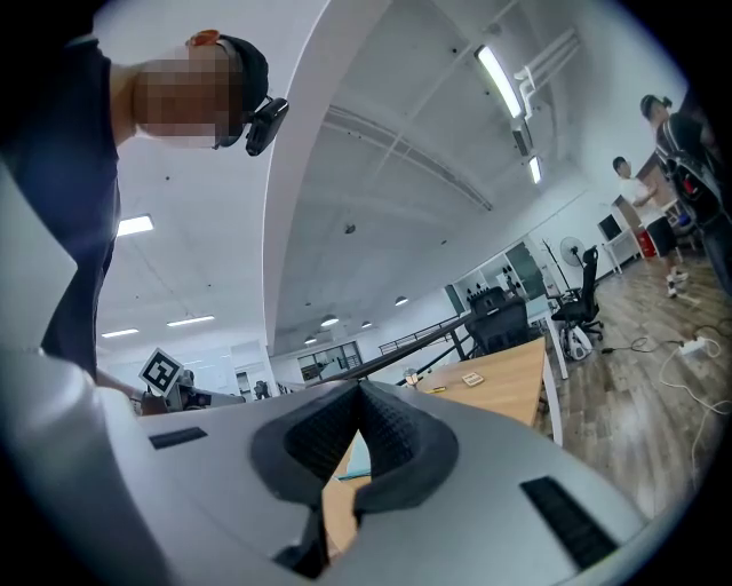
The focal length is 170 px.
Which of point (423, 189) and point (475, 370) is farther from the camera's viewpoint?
point (423, 189)

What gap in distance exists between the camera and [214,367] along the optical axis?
3725mm

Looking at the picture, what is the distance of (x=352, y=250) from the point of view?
151.97 inches

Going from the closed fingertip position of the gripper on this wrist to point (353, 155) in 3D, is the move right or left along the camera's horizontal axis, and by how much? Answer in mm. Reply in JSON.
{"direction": "left", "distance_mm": 122}

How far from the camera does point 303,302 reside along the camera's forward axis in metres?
4.79

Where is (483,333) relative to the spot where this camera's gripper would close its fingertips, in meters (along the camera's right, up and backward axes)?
(1.014, -0.261, -1.153)

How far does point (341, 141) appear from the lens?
177.0 centimetres

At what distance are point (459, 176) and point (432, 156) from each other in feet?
3.07

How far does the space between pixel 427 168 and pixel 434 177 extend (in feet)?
1.13

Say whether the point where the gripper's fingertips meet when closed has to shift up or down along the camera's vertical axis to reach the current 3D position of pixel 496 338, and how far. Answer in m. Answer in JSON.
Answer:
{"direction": "down", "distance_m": 0.296}

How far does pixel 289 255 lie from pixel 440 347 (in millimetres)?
5262

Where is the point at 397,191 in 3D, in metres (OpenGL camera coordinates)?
(0.620, 1.898, -2.812)

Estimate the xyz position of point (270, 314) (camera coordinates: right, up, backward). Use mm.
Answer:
(-1668, -322, -2872)

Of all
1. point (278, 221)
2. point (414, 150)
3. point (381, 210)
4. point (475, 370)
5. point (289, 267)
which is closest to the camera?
point (475, 370)

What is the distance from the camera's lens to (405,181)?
264.9 cm

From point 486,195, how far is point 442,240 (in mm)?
1762

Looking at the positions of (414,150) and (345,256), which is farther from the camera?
(345,256)

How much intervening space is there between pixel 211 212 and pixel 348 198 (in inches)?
84.35

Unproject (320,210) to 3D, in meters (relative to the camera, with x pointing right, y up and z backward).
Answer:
(-0.717, 1.459, -2.688)

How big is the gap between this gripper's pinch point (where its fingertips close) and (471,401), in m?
0.70

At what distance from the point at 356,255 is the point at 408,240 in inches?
56.40

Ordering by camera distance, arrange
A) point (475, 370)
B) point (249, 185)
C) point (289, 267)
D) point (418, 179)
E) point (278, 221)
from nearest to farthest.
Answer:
point (475, 370)
point (278, 221)
point (249, 185)
point (418, 179)
point (289, 267)

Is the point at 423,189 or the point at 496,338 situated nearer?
the point at 496,338

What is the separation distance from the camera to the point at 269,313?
2.79 meters

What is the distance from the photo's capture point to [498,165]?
2.56 meters

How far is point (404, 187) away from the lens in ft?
9.05

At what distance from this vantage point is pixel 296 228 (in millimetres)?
2808
